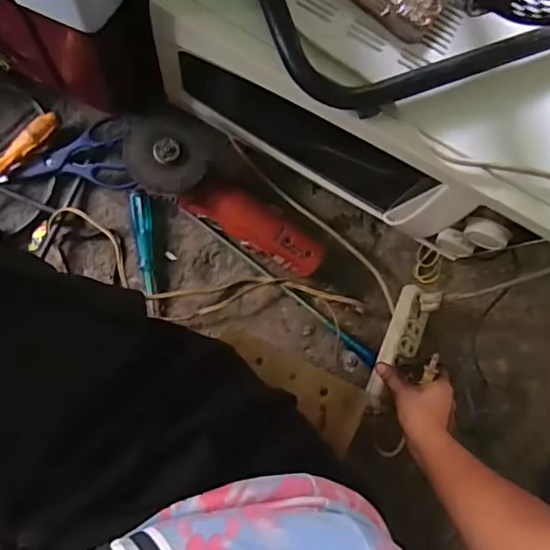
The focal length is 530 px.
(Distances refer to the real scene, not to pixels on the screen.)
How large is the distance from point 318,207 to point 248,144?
0.427 ft

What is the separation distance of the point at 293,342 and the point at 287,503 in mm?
386

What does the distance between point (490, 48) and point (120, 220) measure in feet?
1.589

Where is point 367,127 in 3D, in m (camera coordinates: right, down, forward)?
(0.086, -0.138, 0.494)

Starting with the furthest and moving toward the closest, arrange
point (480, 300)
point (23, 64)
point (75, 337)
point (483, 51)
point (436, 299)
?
1. point (480, 300)
2. point (436, 299)
3. point (23, 64)
4. point (483, 51)
5. point (75, 337)

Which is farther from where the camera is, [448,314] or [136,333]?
[448,314]

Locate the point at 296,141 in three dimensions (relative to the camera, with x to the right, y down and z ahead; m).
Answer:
(0.031, -0.194, 0.765)

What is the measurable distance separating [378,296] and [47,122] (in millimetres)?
495

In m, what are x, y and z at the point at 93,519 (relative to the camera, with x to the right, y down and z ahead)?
(-0.118, 0.159, 0.342)

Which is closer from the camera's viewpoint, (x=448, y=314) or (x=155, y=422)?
(x=155, y=422)

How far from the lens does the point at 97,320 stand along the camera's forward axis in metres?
0.355

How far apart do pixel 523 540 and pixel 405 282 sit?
0.407 m

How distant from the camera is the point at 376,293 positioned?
0.739 meters

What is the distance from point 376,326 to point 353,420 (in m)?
0.200

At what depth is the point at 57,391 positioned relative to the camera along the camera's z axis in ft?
1.154

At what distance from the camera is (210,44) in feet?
1.634

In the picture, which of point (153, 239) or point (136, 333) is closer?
point (136, 333)

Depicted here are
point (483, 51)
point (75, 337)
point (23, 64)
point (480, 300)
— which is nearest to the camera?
point (75, 337)

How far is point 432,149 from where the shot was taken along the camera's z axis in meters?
0.495

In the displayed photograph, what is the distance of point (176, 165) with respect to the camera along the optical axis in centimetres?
63.5

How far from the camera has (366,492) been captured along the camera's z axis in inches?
26.06

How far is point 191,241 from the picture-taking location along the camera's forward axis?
0.719 m

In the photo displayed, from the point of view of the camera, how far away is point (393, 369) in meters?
0.650
